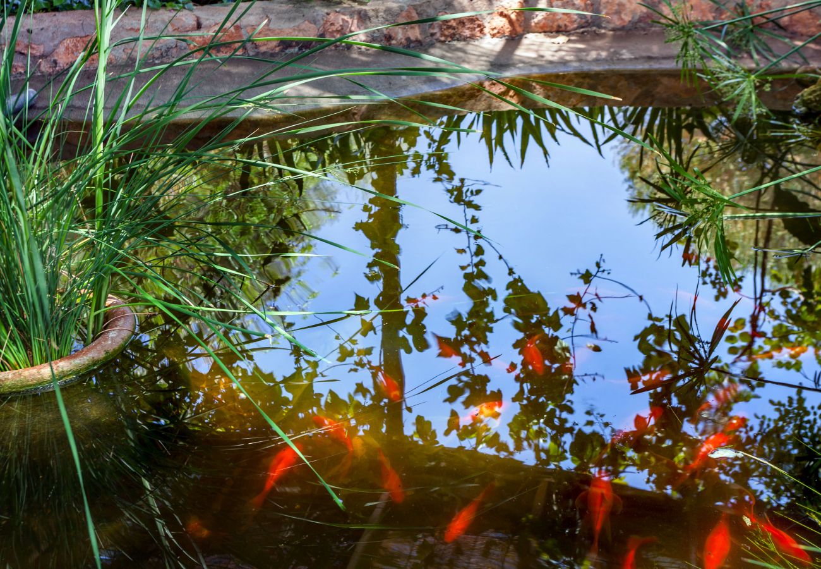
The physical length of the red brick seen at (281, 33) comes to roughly 0.23 meters.
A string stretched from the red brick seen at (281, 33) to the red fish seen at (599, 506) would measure 2.28 meters.
